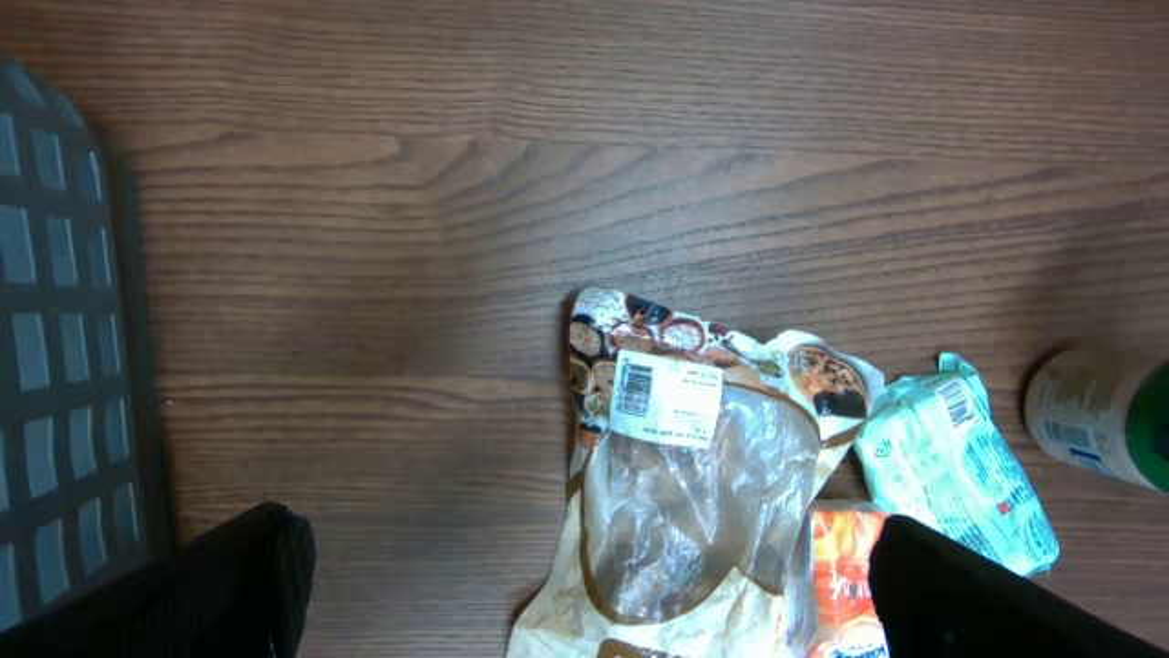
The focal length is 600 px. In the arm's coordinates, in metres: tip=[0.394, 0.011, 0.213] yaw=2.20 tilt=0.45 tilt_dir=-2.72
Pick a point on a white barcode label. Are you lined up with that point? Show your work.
White barcode label: at (667, 390)
Going straight down, the gripper lands at: (545, 388)
Error right in the image ≈ 0.054 m
Error up in the image ≈ 0.004 m
Image right, in the arm's axes = (cos(yaw), sin(yaw)) = (cos(2.20), sin(2.20)) = (-0.589, 0.808)
Image up, in the arm's axes = (-sin(yaw), cos(yaw)) = (-0.808, -0.589)
Move = error right * image right + error up * image up = 0.054 * (-0.589, 0.808) + 0.004 * (-0.808, -0.589) = (-0.035, 0.041) m
New position = tip + move = (0.394, 0.011) + (-0.035, 0.041) = (0.359, 0.052) m
Distance to move = sqrt((-0.035)^2 + 0.041^2) = 0.054 m
Lined up (within 0.02 m)? 0.054 >= 0.02, so no
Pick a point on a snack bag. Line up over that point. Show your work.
Snack bag: at (713, 410)
Going straight down, the gripper lands at: (545, 388)
Error right in the image ≈ 0.074 m
Error up in the image ≈ -0.005 m
Image right, in the arm's axes = (cos(yaw), sin(yaw)) = (cos(2.20), sin(2.20)) = (-0.589, 0.808)
Image up, in the arm's axes = (-sin(yaw), cos(yaw)) = (-0.808, -0.589)
Move = error right * image right + error up * image up = 0.074 * (-0.589, 0.808) + (-0.005) * (-0.808, -0.589) = (-0.040, 0.063) m
New position = tip + move = (0.394, 0.011) + (-0.040, 0.063) = (0.354, 0.074) m
Distance to move = sqrt((-0.040)^2 + 0.063^2) = 0.075 m
Lined up before the move (within 0.02 m)? 0.075 >= 0.02, so no
